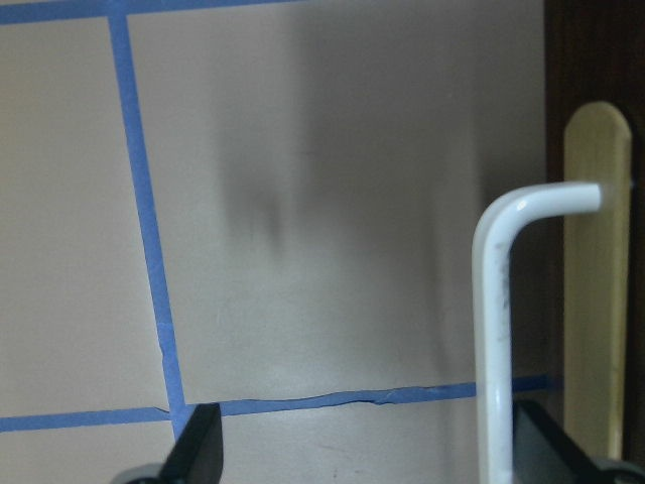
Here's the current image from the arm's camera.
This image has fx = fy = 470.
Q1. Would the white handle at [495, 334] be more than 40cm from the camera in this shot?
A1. no

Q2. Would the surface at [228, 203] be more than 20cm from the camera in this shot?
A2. yes

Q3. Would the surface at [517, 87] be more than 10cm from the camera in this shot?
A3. yes

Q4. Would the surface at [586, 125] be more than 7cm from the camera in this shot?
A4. yes

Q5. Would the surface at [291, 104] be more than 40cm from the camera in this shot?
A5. no

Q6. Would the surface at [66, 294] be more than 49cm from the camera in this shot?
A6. no

